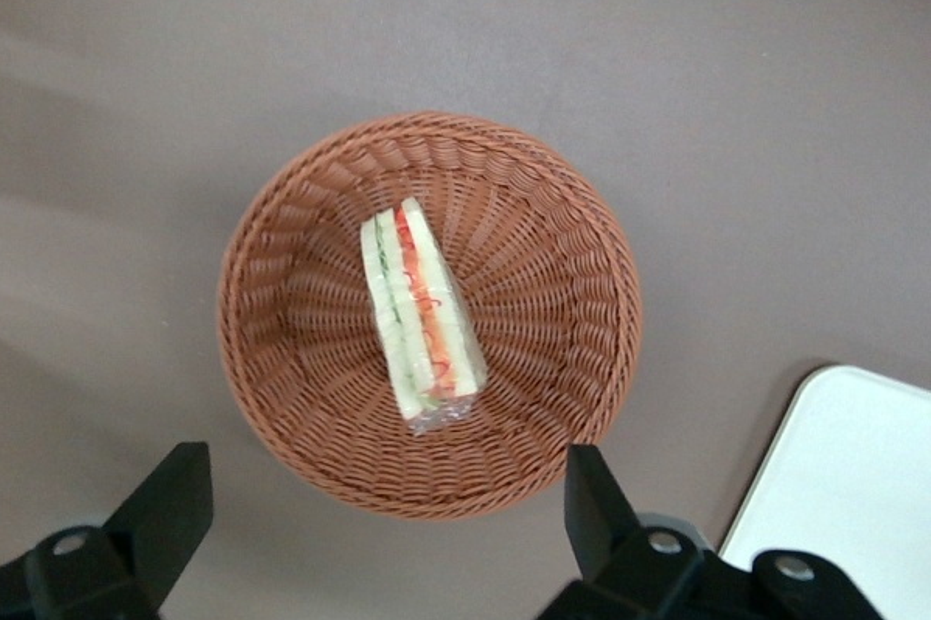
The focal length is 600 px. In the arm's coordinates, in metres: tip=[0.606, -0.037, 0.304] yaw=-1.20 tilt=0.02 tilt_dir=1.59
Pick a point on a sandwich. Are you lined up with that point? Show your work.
Sandwich: at (420, 316)
Going straight down, the gripper lands at: (422, 288)
Gap right in the picture: about -0.001 m
Gap up in the picture: about -0.016 m
Picture right, in the arm's axes = (cos(yaw), sin(yaw)) = (cos(-1.20), sin(-1.20)) = (0.362, -0.932)
Picture up, in the arm's axes = (-sin(yaw), cos(yaw)) = (0.932, 0.362)
Move = gap right * picture right + gap up * picture up = -0.001 * (0.362, -0.932) + (-0.016) * (0.932, 0.362) = (-0.015, -0.005) m
New position = tip + move = (0.606, -0.037) + (-0.015, -0.005) = (0.591, -0.042) m
Length of the move = sqrt((-0.015)^2 + (-0.005)^2) = 0.016 m
Lined up (within 0.02 m)? 0.016 < 0.02, so yes
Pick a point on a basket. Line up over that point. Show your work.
Basket: at (558, 344)
Going straight down, the gripper lands at: (422, 288)
Gap right in the picture: about 0.100 m
Gap up in the picture: about -0.060 m
Picture right, in the arm's axes = (cos(yaw), sin(yaw)) = (cos(-1.20), sin(-1.20)) = (0.362, -0.932)
Picture up, in the arm's axes = (-sin(yaw), cos(yaw)) = (0.932, 0.362)
Move = gap right * picture right + gap up * picture up = 0.100 * (0.362, -0.932) + (-0.060) * (0.932, 0.362) = (-0.020, -0.115) m
New position = tip + move = (0.606, -0.037) + (-0.020, -0.115) = (0.586, -0.152) m
Length of the move = sqrt((-0.020)^2 + (-0.115)^2) = 0.117 m
Lined up before moving (within 0.02 m)? 0.117 >= 0.02, so no
